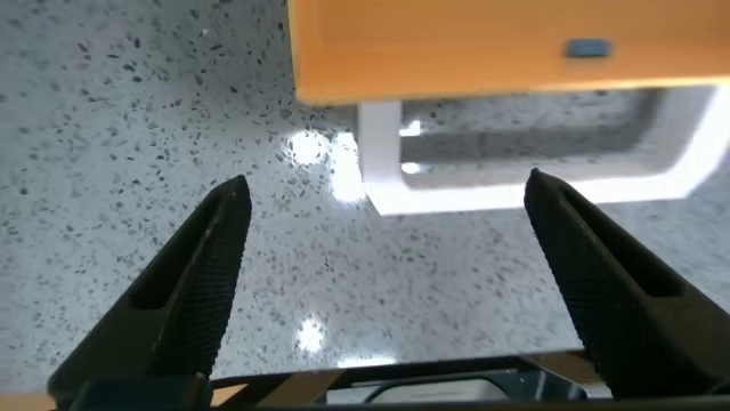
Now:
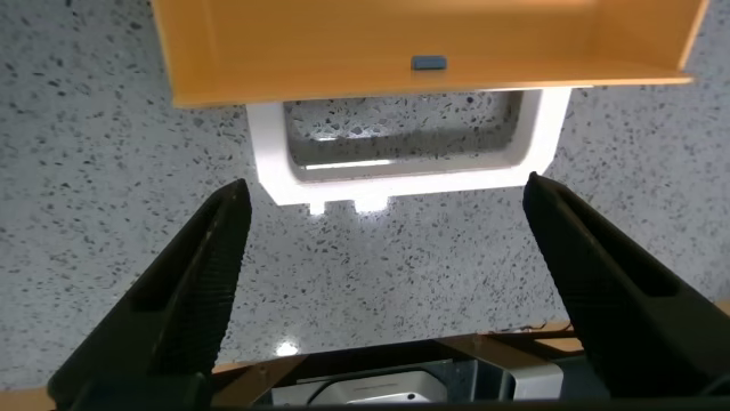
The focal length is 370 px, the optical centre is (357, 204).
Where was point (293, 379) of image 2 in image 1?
[347, 382]
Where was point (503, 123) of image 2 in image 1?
[635, 121]
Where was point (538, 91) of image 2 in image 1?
[711, 86]
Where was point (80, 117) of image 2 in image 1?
[156, 106]
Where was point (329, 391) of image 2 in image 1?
[384, 395]
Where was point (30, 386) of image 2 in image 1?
hidden
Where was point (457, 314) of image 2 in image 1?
[544, 330]
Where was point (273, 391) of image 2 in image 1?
[328, 392]
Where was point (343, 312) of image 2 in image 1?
[421, 324]
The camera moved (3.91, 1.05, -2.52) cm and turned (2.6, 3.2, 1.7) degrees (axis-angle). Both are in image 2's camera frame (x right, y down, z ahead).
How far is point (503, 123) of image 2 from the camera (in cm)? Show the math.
Same point in image 1: (635, 121)
Lens distortion: small
Corrected for the turn = (635, 121) rotated by (-2.6, -3.2, -1.7) degrees = (599, 134)
Disparity in x = 599 - 503 = 96 px
Pixels from centre = 599 - 357 = 242 px
Depth = (focal length × move right - pixels from centre × move ahead) / disparity = (370 × 3.91 - 242 × (-2.52)) / 96 = (1446.7 - (-609.84)) / 96 = 2056.54 / 96 = 21.4 cm
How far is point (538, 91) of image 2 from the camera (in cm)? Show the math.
Same point in image 1: (711, 86)
Lens distortion: small
Corrected for the turn = (711, 86) rotated by (-2.6, -3.2, -1.7) degrees = (666, 100)
Disparity in x = 666 - 538 = 128 px
Pixels from centre = 666 - 357 = 309 px
Depth = (focal length × move right - pixels from centre × move ahead) / disparity = (370 × 3.91 - 309 × (-2.52)) / 128 = (1446.7 - (-778.68)) / 128 = 2225.38 / 128 = 17.4 cm
